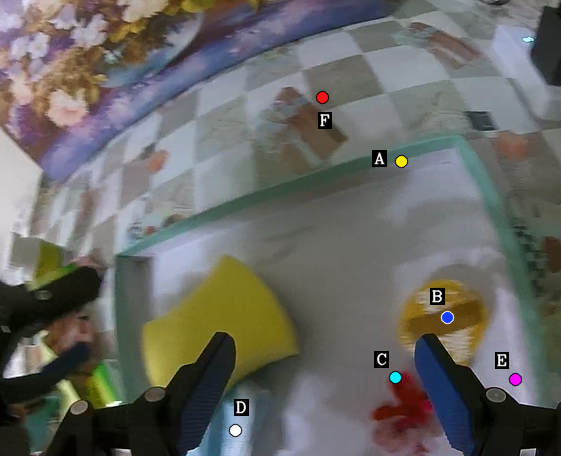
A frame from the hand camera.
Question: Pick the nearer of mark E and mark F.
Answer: mark E

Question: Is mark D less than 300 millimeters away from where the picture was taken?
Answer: Yes

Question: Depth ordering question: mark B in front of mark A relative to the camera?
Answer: Yes

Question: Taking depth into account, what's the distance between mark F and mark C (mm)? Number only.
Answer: 226

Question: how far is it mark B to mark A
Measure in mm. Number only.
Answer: 102

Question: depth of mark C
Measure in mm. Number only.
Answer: 134

